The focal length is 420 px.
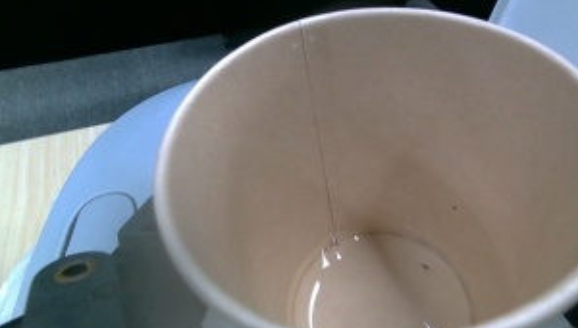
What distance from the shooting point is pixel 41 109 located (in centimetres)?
145.8

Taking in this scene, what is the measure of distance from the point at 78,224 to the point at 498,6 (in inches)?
7.03

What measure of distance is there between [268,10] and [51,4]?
65.1 cm

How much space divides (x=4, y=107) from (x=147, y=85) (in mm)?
445

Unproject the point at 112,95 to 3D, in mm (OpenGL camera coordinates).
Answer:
(-597, 235, -1492)

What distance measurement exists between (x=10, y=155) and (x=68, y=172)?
0.071 m

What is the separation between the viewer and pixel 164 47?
1646 millimetres

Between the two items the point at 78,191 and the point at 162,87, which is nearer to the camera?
the point at 78,191

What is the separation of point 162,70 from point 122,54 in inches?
7.21

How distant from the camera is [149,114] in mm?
172

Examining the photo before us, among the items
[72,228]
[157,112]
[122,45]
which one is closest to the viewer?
[72,228]

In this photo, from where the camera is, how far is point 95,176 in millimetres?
153

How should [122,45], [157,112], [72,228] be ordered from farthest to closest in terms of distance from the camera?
[122,45] → [157,112] → [72,228]

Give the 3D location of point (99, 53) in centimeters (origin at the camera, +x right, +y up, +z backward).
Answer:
(-64.3, 38.0, -148.9)

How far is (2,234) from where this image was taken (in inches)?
16.75

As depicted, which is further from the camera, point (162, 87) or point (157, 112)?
point (162, 87)

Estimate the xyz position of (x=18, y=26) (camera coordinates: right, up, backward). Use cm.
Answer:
(-81.6, 42.0, -134.3)

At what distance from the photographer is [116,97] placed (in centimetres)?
148.7

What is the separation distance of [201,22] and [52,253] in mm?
1423

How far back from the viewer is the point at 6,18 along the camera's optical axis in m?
1.315

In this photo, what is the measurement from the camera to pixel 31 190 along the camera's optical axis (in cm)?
45.7

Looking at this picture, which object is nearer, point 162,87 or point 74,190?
point 74,190

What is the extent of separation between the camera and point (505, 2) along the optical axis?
0.530ft
